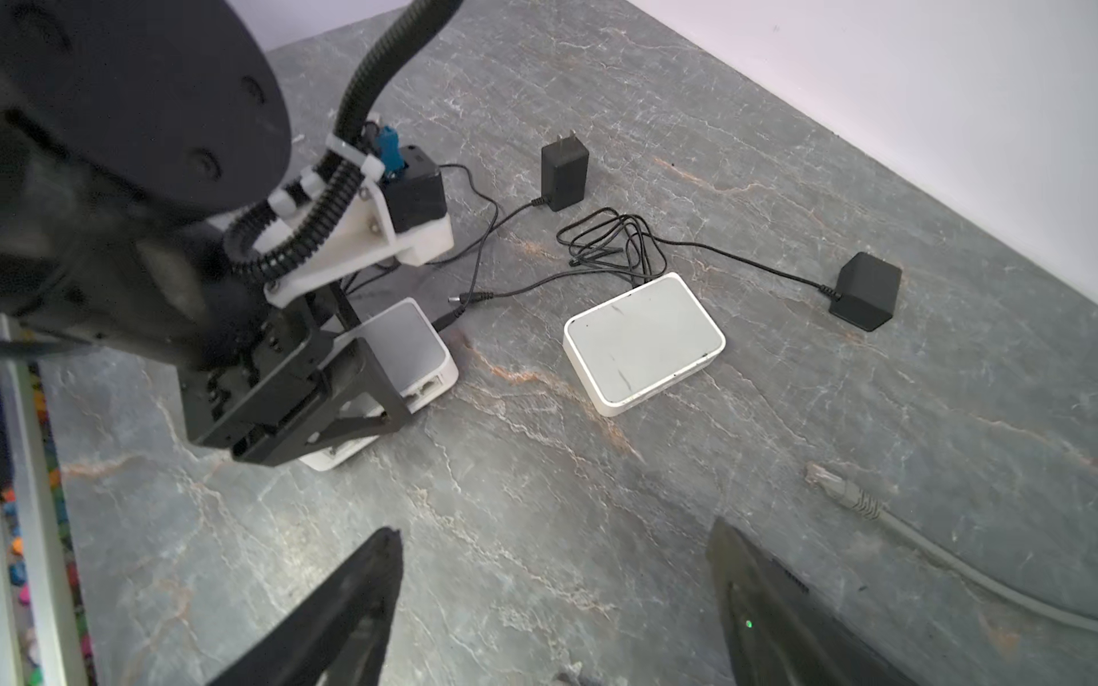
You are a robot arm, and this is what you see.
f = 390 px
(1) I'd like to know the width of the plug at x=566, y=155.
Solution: 39 millimeters
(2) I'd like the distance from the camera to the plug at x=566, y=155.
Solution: 320 millimeters
